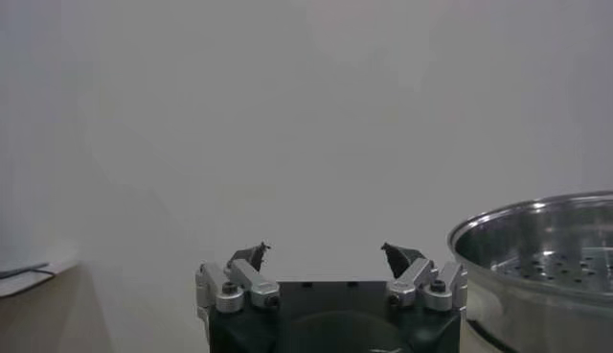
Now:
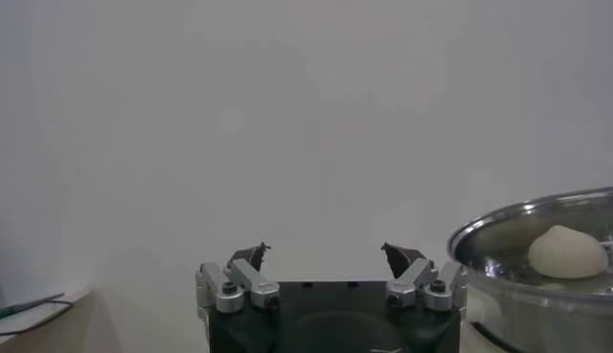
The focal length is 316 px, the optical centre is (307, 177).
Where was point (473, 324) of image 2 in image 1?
[470, 322]
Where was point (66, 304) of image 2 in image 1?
[49, 274]
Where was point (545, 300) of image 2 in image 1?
[549, 298]
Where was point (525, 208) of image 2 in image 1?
[534, 207]
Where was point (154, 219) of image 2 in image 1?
[146, 194]
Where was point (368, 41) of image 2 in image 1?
[380, 23]
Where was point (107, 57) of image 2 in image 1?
[107, 21]
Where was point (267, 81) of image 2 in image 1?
[272, 57]
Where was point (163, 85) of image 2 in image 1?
[163, 55]
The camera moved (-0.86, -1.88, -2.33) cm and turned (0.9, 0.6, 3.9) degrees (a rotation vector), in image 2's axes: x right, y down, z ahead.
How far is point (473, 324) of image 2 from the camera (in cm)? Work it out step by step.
In image 1: (470, 322)
Lens distortion: small
Without the rotation = (470, 322) rotated by (-0.9, -0.6, -3.9) degrees = (477, 316)
Disparity in y = 316 - 324 = -8 px, too small to triangulate
Depth by eye ≈ 33.5 cm
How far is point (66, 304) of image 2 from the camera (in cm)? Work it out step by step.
In image 1: (49, 274)
Lens distortion: small
Without the rotation = (49, 274) rotated by (-0.9, -0.6, -3.9) degrees = (50, 298)
Disparity in x = 50 - 66 = -16 px
Pixels from centre = 50 - 307 = -257 px
Depth = (focal length * move right - pixels from centre * move ahead) / disparity = (316 * (-0.86) - (-257) * (-2.33)) / (-16) = (-271.76 - 598.81) / (-16) = -870.57 / (-16) = 54.4 cm
